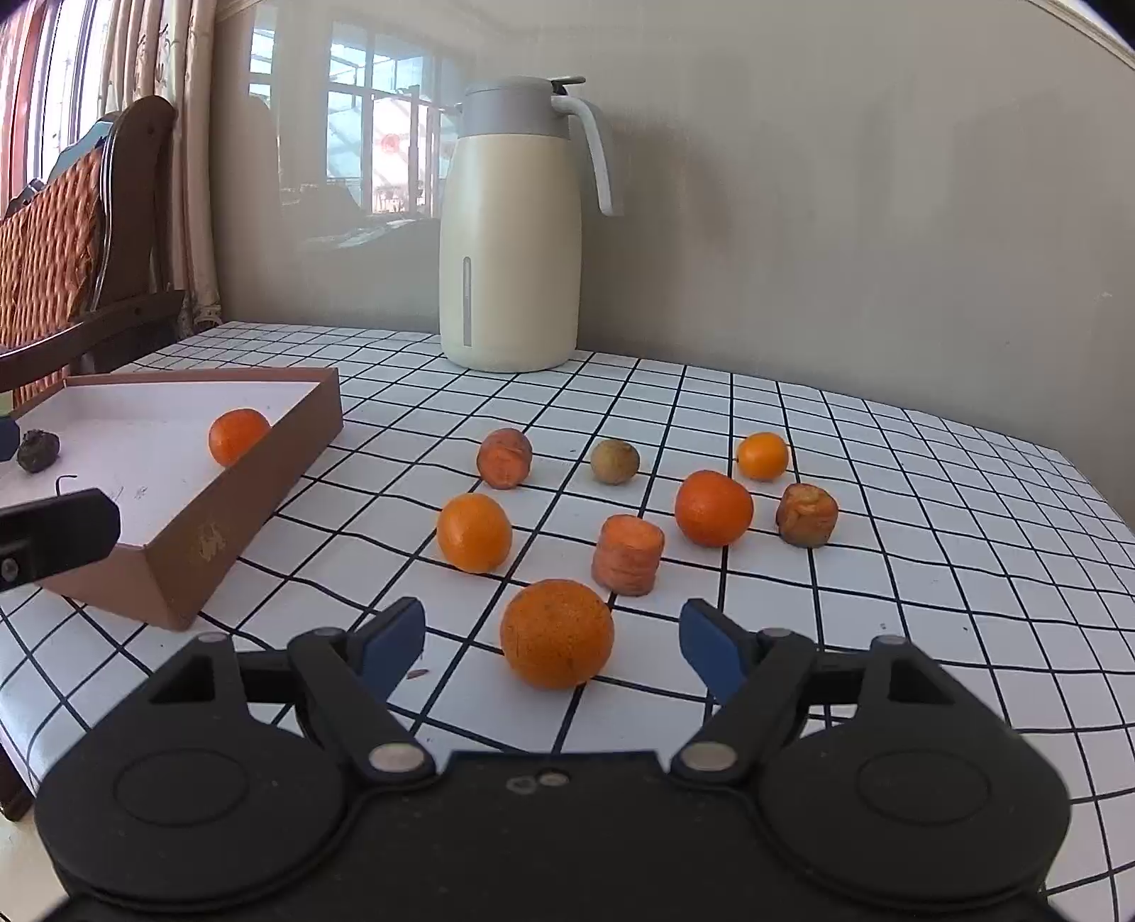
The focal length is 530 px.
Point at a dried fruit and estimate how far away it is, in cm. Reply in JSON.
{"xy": [612, 459], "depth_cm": 29.6}
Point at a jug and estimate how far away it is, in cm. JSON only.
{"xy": [510, 206], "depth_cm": 39.7}
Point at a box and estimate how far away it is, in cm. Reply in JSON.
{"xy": [132, 433], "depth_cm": 33.9}
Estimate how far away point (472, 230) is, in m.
0.41
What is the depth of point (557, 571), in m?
0.24
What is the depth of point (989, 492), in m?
0.32
